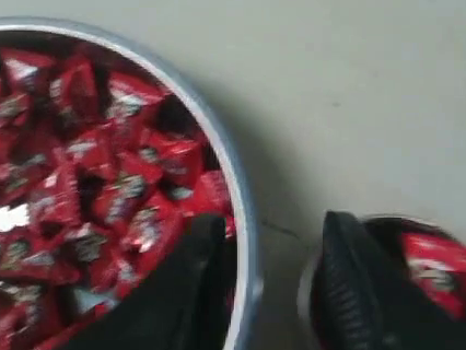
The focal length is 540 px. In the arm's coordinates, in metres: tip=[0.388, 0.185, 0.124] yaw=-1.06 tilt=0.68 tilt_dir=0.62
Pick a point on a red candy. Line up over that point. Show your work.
Red candy: pixel (445, 267)
Spot straight below the gripper: (295, 269)
Offset right in the picture ≈ 0.054 m
Offset up in the picture ≈ 0.000 m
Picture right, in the arm's axes = (cos(yaw), sin(yaw)) = (cos(-1.06), sin(-1.06)) = (0.489, -0.872)
Picture up, in the arm's axes = (-sin(yaw), cos(yaw)) = (0.872, 0.489)
Move = offset right × picture right + offset up × picture up = 0.054 × (0.489, -0.872) + 0.000 × (0.872, 0.489) = (0.026, -0.047) m
Goal = tip + move = (0.388, 0.185) + (0.026, -0.047) = (0.414, 0.138) m
Distance to move = √(0.026² + (-0.047)²) = 0.054 m
Lined up to begin with (within 0.02 m)? 0.054 ≥ 0.02, so no
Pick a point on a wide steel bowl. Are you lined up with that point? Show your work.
Wide steel bowl: pixel (36, 32)
Spot straight below the gripper: (295, 269)
Offset right in the picture ≈ -0.128 m
Offset up in the picture ≈ 0.112 m
Picture right, in the arm's axes = (cos(yaw), sin(yaw)) = (cos(-1.06), sin(-1.06)) = (0.489, -0.872)
Picture up, in the arm's axes = (-sin(yaw), cos(yaw)) = (0.872, 0.489)
Move = offset right × picture right + offset up × picture up = -0.128 × (0.489, -0.872) + 0.112 × (0.872, 0.489) = (0.035, 0.166) m
Goal = tip + move = (0.388, 0.185) + (0.035, 0.166) = (0.423, 0.351) m
Distance to move = √(0.035² + 0.166²) = 0.170 m
Lined up (within 0.02 m)? 0.170 ≥ 0.02, so no
